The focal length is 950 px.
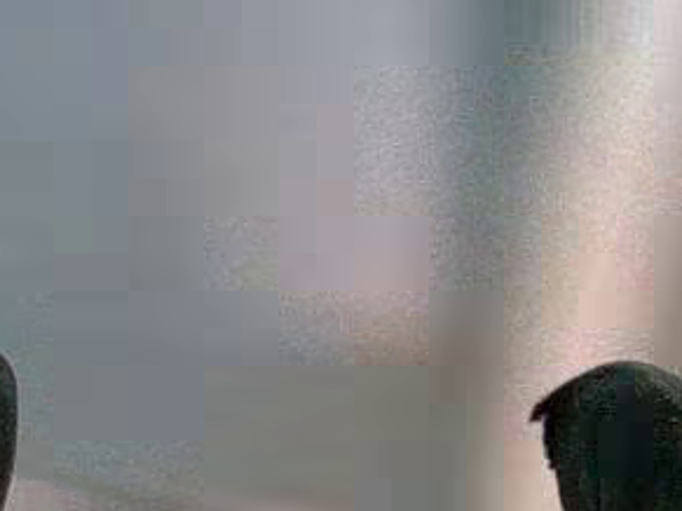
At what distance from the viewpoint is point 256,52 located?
8.84 inches

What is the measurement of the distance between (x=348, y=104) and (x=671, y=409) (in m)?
0.154

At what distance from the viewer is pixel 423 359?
0.280 m

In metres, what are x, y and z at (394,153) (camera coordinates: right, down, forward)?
(0.012, -0.025, 0.239)

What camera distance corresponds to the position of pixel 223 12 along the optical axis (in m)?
0.218

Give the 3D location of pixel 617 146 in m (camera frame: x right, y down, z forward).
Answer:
(0.059, -0.023, 0.219)

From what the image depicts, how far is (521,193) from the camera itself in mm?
237

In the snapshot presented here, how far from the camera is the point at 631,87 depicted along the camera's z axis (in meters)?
0.209

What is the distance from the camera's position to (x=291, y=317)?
0.284 m

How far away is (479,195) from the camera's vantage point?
24.1 centimetres

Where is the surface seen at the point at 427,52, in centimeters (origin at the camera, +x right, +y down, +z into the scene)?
(1.8, -4.4, 21.7)

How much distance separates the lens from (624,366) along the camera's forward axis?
0.101 m

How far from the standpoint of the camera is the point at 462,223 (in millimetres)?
248
